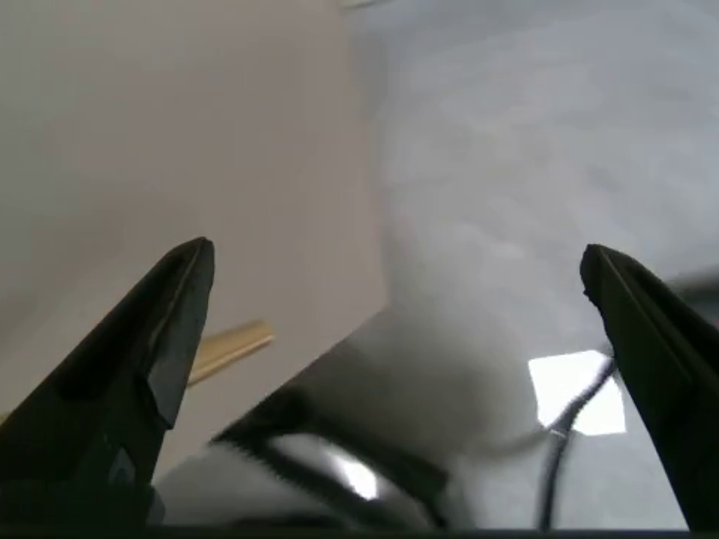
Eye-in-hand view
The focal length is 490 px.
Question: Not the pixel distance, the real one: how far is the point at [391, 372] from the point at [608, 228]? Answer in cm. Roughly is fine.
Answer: Approx. 37 cm.

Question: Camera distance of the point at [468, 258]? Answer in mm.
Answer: Approx. 707 mm.

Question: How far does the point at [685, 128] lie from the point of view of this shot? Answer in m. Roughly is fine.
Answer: Approx. 0.63 m.

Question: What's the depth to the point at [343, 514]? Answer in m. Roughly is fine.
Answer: Approx. 0.51 m.

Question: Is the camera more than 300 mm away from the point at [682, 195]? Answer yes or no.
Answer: Yes.

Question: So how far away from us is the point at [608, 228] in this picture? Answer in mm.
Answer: Approx. 657 mm.

